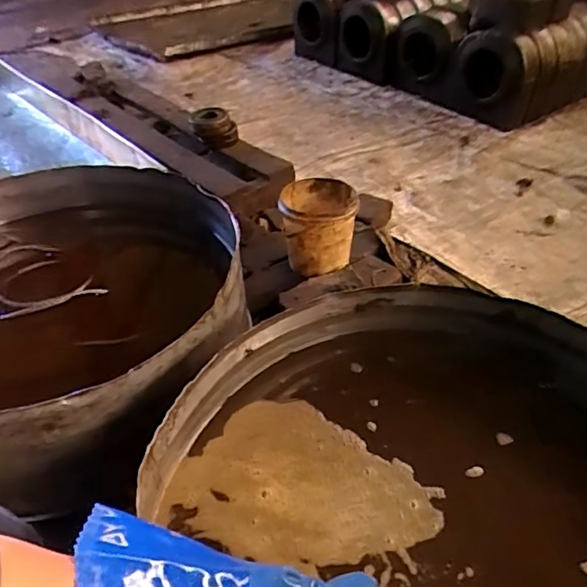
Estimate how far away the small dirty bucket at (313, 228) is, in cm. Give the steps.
Edges: (318, 177), (318, 276)
Actual size ≈ 20.2 cm
Size in pixels = 276 - 177 = 99 px
Focal length ≈ 540 px
Depth = focal length · actual size / size in pixels = 540 · 20.2 / 99 = 110.2 cm
